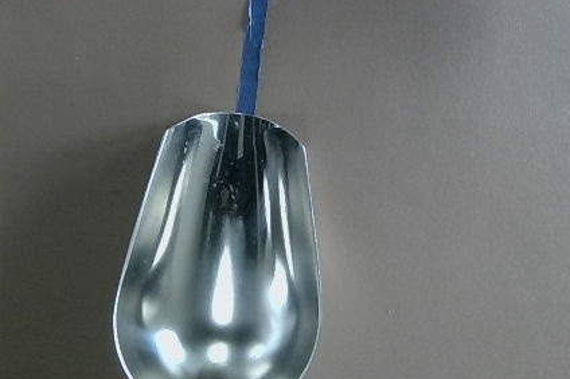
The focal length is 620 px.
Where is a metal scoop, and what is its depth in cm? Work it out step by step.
Pixel: (217, 312)
Edge pixels: (116, 303), (319, 303)
Size in the image = 319 - 116 = 203 px
Actual size ≈ 9.8 cm
Depth = focal length · actual size / size in the image = 620 · 9.8 / 203 = 29.9 cm
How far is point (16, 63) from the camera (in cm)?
32.2
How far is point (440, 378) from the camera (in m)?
0.339
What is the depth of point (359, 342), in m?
0.337
